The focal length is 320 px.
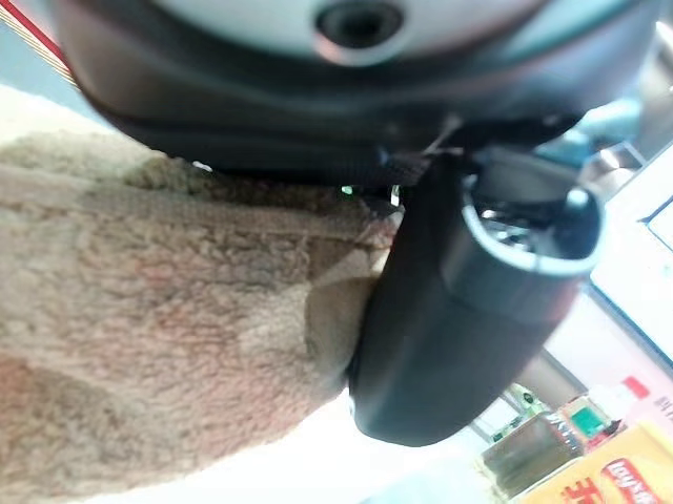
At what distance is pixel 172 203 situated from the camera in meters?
0.06

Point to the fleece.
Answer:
(180, 348)

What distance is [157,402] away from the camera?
70 mm

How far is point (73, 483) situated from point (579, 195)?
0.394 ft

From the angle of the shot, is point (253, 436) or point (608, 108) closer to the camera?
point (608, 108)

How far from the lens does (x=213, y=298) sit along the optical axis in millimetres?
67

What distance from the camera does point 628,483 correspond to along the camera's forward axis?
0.26 metres

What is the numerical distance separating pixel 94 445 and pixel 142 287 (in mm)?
41

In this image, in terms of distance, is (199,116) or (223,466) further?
(223,466)

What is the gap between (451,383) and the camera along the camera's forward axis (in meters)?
0.07

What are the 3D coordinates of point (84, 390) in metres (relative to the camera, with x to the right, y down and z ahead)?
(-0.057, 0.027, 0.068)

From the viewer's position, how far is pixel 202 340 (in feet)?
0.23

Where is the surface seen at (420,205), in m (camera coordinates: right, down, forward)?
(0.013, -0.012, 0.062)

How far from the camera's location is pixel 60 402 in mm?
67

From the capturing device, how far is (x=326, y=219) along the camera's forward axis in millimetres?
73

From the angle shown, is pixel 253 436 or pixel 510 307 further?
pixel 253 436

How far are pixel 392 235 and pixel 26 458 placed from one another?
3.71 inches

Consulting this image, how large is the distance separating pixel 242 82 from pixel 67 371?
0.208ft
